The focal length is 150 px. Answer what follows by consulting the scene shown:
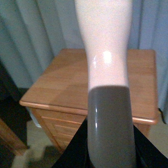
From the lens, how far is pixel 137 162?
0.073 metres

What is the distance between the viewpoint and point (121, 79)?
8.2cm

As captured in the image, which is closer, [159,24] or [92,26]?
[92,26]

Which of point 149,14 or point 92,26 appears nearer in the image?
point 92,26

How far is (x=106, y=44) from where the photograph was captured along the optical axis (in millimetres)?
88

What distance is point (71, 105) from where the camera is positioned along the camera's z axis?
48.3 centimetres

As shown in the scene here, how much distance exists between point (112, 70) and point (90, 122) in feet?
0.101

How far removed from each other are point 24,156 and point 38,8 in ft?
2.330

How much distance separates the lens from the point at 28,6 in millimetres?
638

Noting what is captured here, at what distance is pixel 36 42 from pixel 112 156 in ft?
2.504

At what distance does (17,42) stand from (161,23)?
656mm

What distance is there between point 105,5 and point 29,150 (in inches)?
33.51

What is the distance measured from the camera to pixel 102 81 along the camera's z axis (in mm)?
82

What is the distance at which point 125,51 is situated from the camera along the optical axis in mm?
92

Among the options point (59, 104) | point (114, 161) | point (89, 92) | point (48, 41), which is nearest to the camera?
point (114, 161)

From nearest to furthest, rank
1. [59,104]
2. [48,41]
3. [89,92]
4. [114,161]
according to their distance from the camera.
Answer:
[114,161]
[89,92]
[59,104]
[48,41]

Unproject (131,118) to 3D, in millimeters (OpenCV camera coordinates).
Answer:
(25, 18, 76)

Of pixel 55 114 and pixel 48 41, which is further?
pixel 48 41

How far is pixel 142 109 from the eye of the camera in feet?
1.382

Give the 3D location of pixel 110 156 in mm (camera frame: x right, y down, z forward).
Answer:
(12, 32, 66)

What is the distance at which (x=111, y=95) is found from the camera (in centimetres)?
7.8

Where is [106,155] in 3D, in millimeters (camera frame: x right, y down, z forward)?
(10, 32, 66)

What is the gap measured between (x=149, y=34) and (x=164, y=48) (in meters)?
0.092
